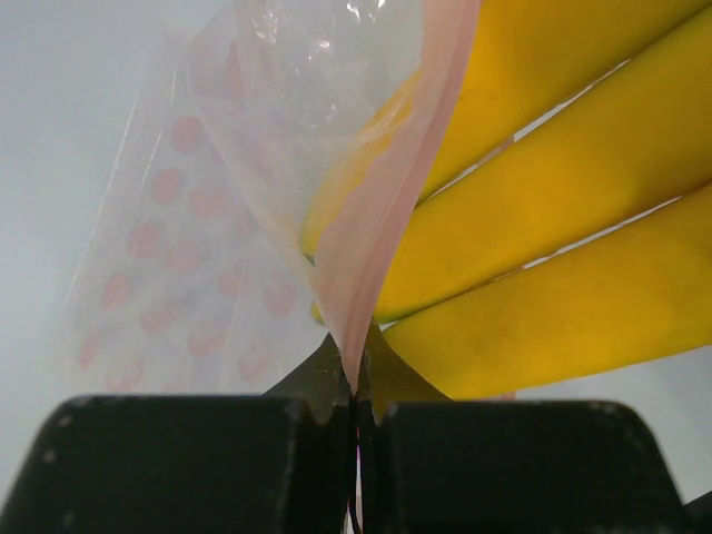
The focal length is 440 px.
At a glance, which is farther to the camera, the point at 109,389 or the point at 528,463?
the point at 109,389

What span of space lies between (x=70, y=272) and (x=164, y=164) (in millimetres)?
102

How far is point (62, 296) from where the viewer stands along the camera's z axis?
1.054 ft

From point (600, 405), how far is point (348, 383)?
0.06 metres

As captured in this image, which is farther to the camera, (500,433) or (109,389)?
(109,389)

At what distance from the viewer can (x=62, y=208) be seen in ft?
1.07

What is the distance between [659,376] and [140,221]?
1.209 feet

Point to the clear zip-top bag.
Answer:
[300,100]

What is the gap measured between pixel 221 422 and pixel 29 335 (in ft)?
1.19

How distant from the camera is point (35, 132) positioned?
333mm

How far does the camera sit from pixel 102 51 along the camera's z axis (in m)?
0.33

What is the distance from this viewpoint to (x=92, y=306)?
31.9 centimetres

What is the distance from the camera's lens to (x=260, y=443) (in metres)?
0.04

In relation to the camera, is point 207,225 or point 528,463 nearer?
point 528,463

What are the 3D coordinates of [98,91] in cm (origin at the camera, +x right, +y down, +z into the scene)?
(-18.9, -12.9, 33.2)

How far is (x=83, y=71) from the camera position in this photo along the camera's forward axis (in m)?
0.33

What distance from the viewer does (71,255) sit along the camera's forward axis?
0.32 metres

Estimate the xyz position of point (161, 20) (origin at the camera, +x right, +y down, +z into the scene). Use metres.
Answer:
(-0.142, -0.182, 0.331)
